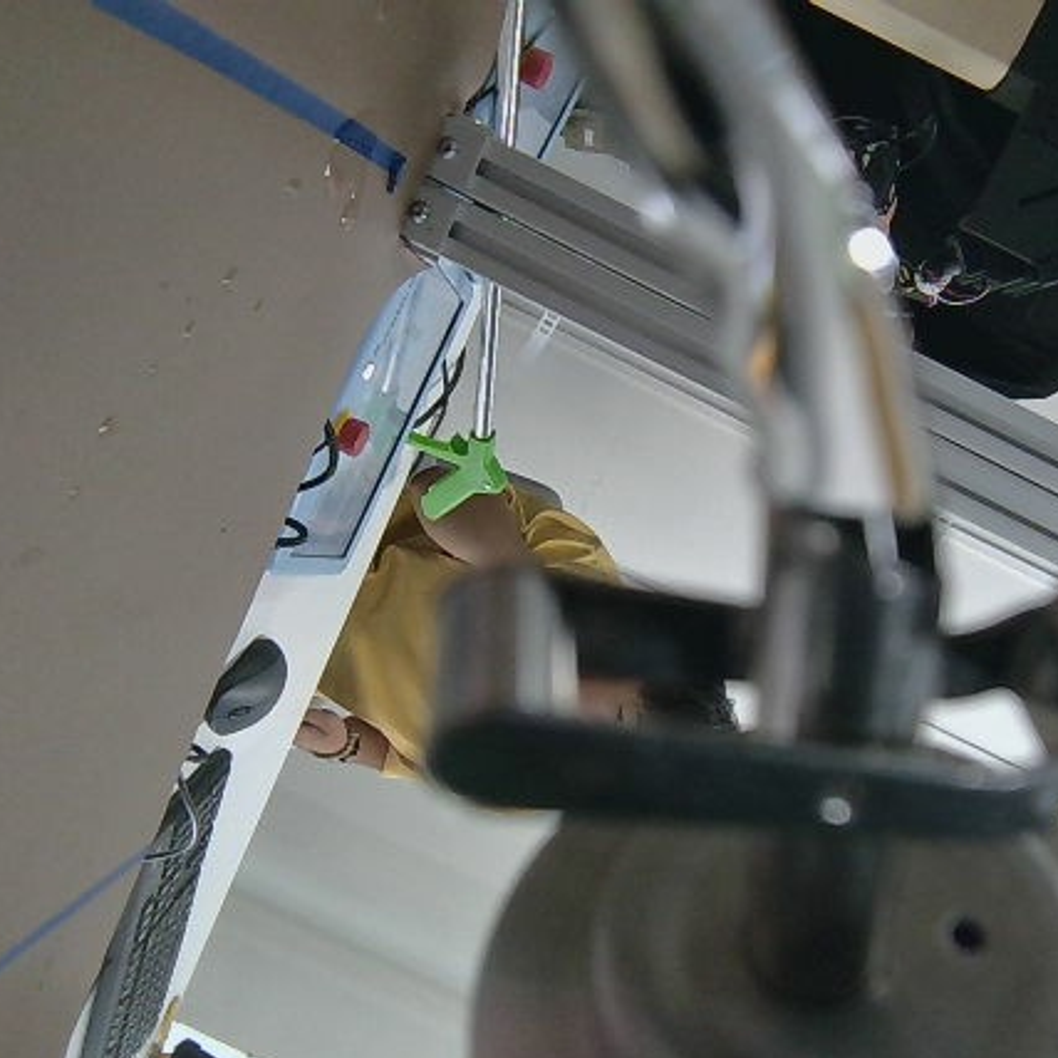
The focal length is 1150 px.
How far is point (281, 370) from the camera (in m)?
0.52
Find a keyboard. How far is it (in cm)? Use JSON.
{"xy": [137, 967], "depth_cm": 109.4}
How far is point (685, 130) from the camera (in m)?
0.17
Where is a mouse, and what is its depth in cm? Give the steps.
Position in the image: (246, 692)
Edge pixels: (219, 732), (277, 646)
Size in the image = √((277 − 219)² + (732 − 646)²) = 104 px
Real size ≈ 9.2 cm
Depth = focal length × real size / size in the image = 1150 × 9.2 / 104 = 101.7 cm
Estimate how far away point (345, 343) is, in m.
0.57
